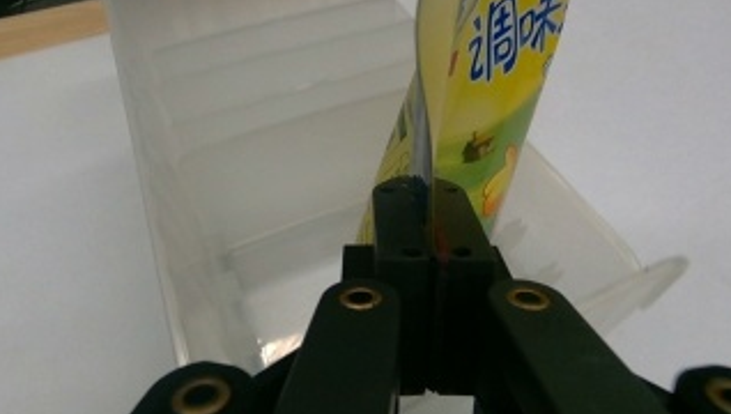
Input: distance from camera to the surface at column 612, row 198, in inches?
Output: around 10 inches
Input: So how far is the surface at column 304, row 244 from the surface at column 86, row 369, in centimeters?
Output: around 10 centimeters
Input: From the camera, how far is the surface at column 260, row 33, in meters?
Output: around 0.23 meters
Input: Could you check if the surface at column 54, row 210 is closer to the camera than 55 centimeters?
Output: yes
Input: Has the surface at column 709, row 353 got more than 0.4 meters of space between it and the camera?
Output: no
